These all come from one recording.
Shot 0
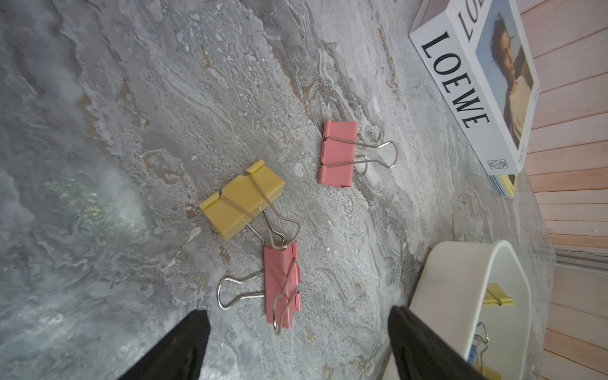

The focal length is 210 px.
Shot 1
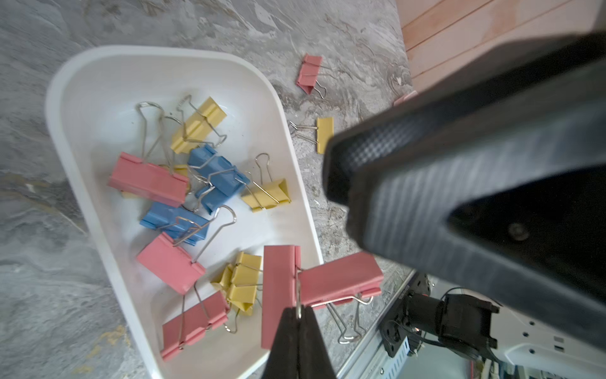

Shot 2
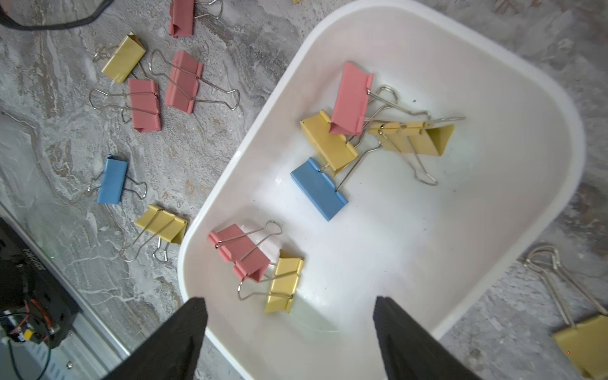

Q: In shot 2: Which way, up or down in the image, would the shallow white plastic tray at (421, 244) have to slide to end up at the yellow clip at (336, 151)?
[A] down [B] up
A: [B] up
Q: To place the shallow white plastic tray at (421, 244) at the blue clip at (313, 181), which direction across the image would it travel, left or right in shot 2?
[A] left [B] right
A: [A] left
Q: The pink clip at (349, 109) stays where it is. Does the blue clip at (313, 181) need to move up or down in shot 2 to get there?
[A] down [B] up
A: [B] up
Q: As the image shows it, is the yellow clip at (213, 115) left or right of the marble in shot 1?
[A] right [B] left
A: [A] right
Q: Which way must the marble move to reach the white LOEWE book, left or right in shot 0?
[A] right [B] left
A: [A] right
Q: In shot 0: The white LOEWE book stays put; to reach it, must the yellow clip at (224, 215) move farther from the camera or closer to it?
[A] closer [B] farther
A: [B] farther
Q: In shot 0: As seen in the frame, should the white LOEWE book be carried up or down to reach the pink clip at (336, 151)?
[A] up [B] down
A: [B] down
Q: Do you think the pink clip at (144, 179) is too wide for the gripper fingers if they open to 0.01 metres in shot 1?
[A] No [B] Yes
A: [B] Yes
